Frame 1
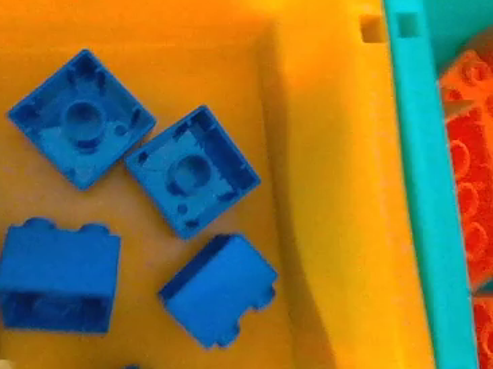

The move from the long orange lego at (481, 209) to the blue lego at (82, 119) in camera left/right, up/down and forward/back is 5.3 inches to the left, 1.1 inches up and 1.1 inches back.
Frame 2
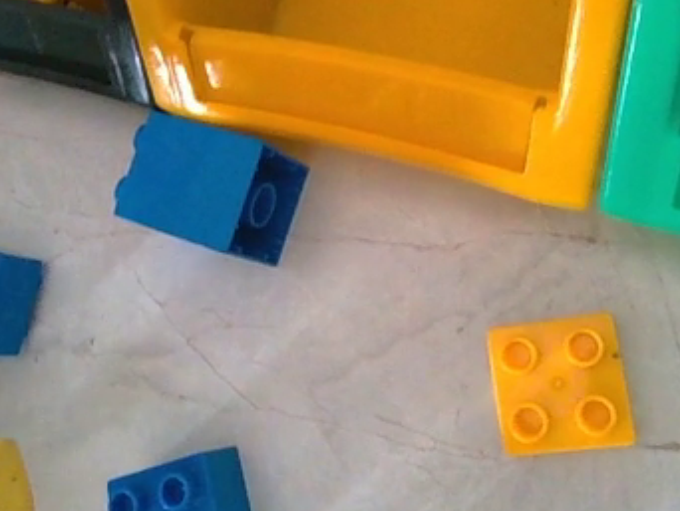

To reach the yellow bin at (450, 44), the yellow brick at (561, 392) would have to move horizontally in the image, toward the left.
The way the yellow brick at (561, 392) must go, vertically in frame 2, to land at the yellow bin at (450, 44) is up.
